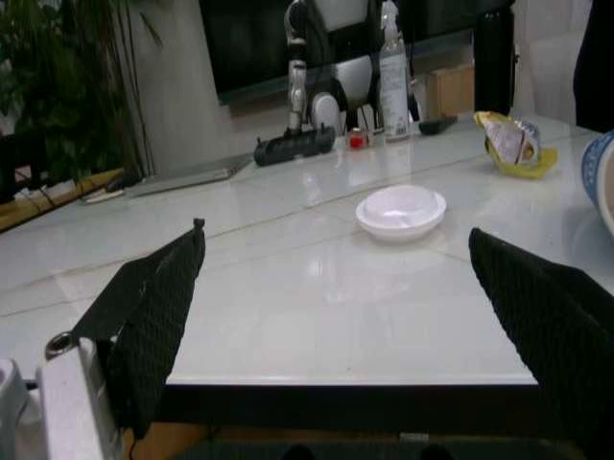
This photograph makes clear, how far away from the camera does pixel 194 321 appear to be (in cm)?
27.3

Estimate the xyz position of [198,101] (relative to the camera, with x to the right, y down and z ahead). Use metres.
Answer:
(-0.911, -0.839, 2.625)

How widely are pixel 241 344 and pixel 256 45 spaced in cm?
236.6

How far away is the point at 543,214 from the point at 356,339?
221 mm

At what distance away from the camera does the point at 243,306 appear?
0.275 m

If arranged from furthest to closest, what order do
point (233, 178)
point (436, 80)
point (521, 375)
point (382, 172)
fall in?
point (436, 80), point (233, 178), point (382, 172), point (521, 375)

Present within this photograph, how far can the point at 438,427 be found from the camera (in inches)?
7.15

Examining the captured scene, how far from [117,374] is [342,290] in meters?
0.203

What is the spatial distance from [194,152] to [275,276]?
2.697m

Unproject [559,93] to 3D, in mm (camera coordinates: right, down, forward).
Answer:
(1156, -472, 1383)

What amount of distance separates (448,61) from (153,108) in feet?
7.982

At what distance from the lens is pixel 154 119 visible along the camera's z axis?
275.3cm

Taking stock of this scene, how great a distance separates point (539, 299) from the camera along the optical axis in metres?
0.084

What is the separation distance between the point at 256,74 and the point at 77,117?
53.60 inches

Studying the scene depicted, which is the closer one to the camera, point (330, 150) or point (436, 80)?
point (330, 150)

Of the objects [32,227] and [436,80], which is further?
[436,80]

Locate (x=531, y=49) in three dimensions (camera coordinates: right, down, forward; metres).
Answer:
(1.185, -0.715, 1.592)

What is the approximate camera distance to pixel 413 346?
0.195 m

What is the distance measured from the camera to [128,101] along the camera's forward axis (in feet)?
8.652

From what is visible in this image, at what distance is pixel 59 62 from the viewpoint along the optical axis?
6.879 ft

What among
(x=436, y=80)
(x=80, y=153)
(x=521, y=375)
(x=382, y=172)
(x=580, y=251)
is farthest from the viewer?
(x=80, y=153)

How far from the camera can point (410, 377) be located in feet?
0.580

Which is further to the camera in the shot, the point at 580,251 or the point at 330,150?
the point at 330,150
